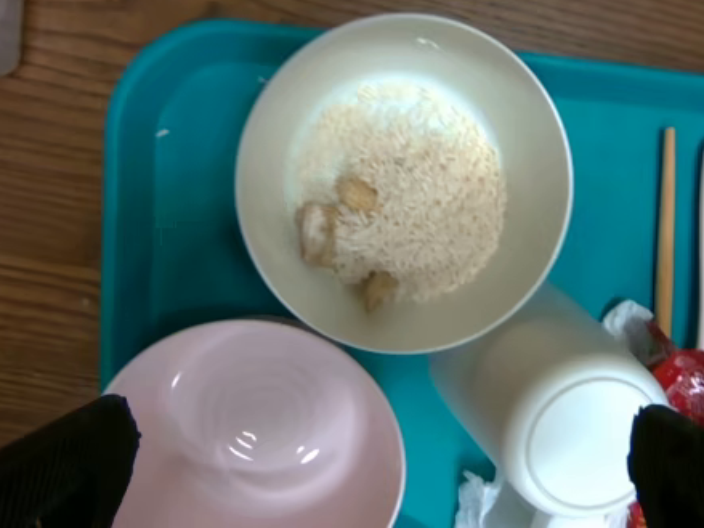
How far off is the bowl at <424, 48> from whoever took this picture? 192 mm.
need width of the bowl at <424, 48> 118 mm.
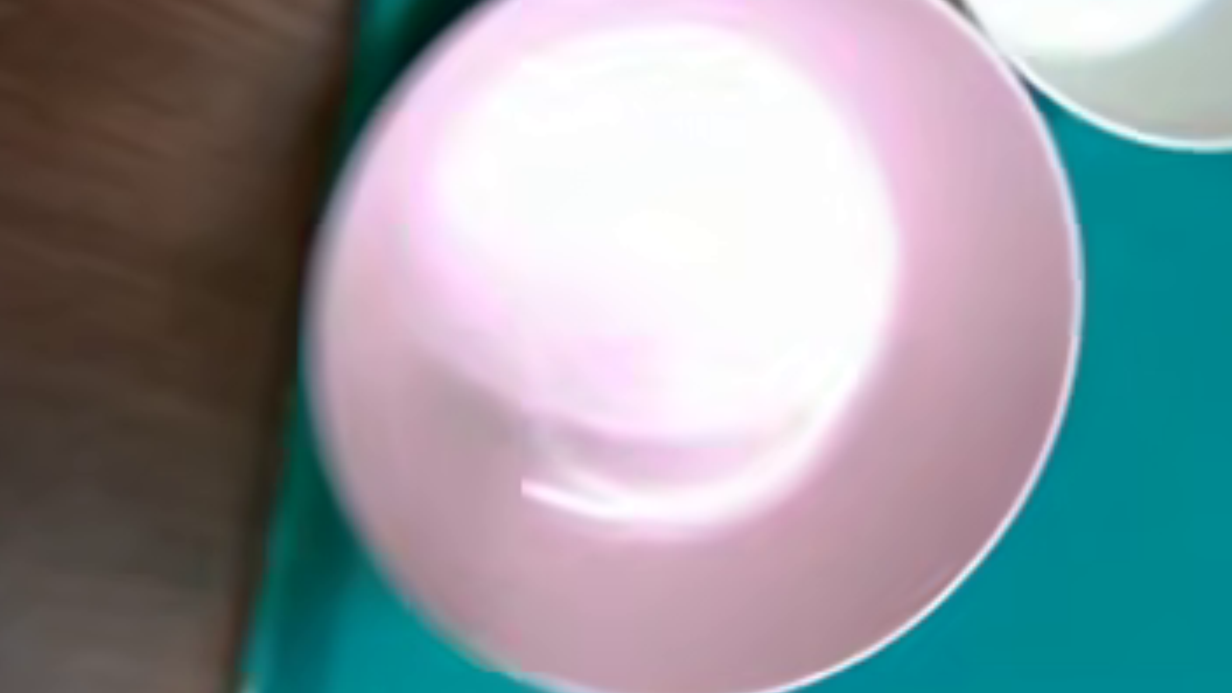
How far off is the pale pink bowl from whoever took this picture? 203 mm.
need width of the pale pink bowl 116 mm.
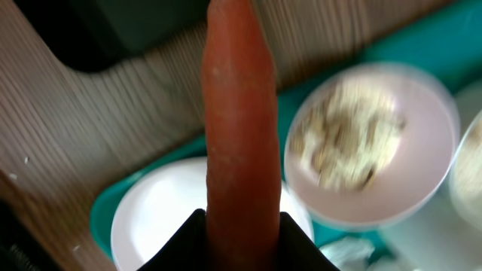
How far off is the carrot from whoever took this picture? 73 mm.
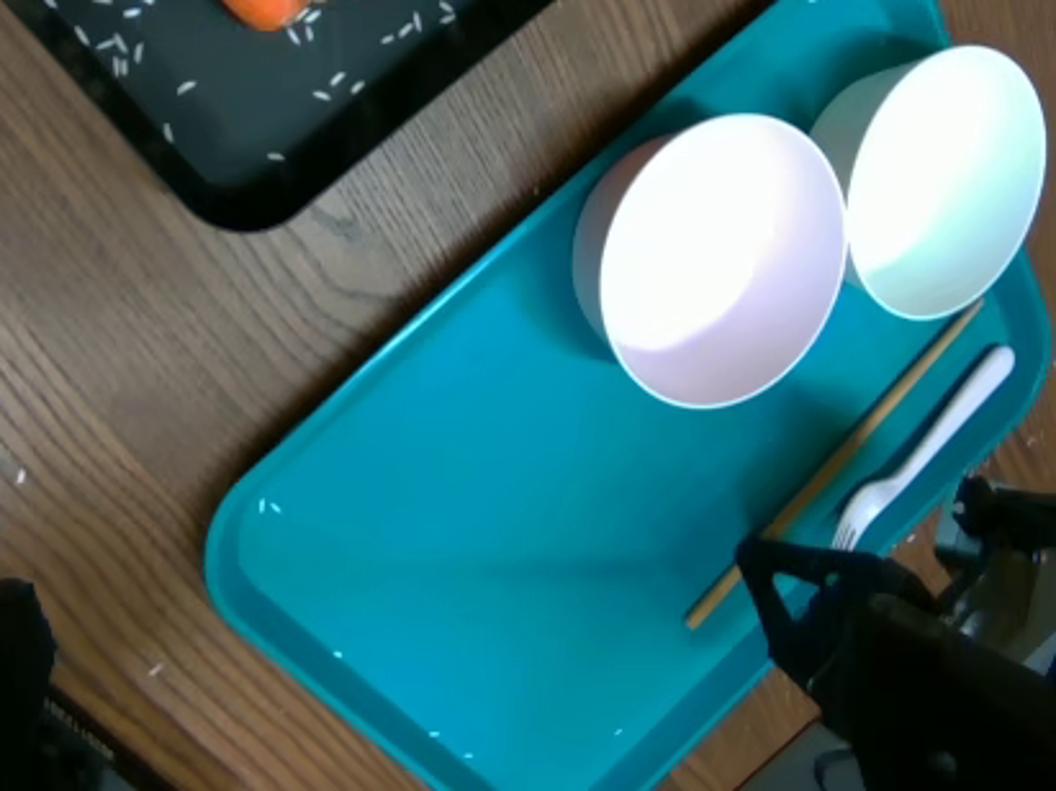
How far off is the fork from whoever took this picture? 465 mm.
